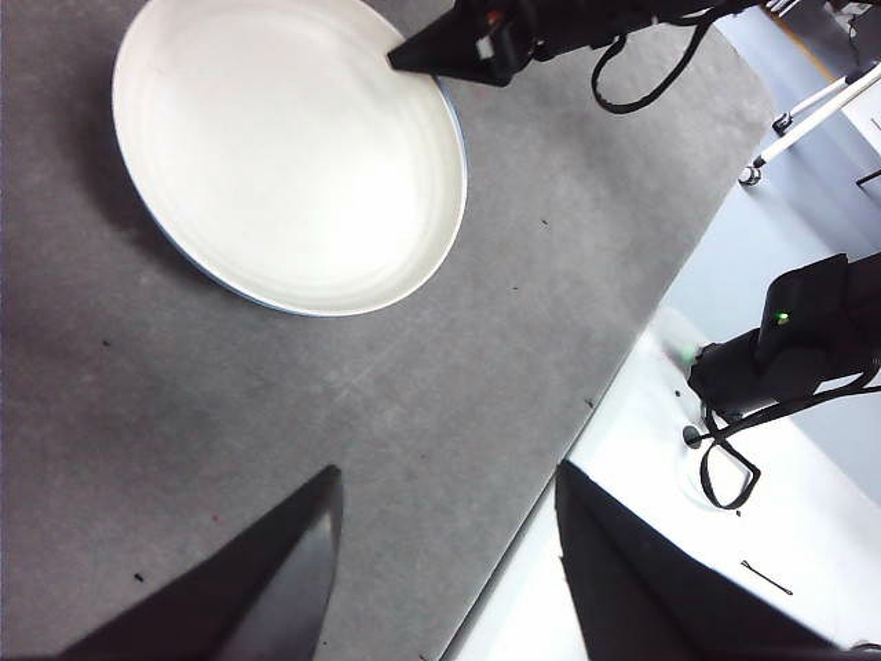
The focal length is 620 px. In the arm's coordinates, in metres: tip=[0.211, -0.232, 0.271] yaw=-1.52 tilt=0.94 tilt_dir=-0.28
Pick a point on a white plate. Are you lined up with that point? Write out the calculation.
White plate: at (298, 164)
Spot straight below the gripper: (254, 608)
Offset right in the image ≈ -0.018 m (as if seen from straight overhead; perspective puts the point's pixel right of the landing spot)
Offset up in the image ≈ 0.258 m
Image right, in the arm's axes = (cos(yaw), sin(yaw)) = (cos(-1.52), sin(-1.52)) = (0.051, -0.999)
Image up, in the arm's axes = (-sin(yaw), cos(yaw)) = (0.999, 0.051)
Move = offset right × image right + offset up × image up = -0.018 × (0.051, -0.999) + 0.258 × (0.999, 0.051) = (0.257, 0.031) m
Target = tip + move = (0.211, -0.232) + (0.257, 0.031) = (0.468, -0.201) m
Length of the move = √(0.257² + 0.031²) = 0.259 m
Lined up (within 0.02 m)? 0.259 ≥ 0.02, so no
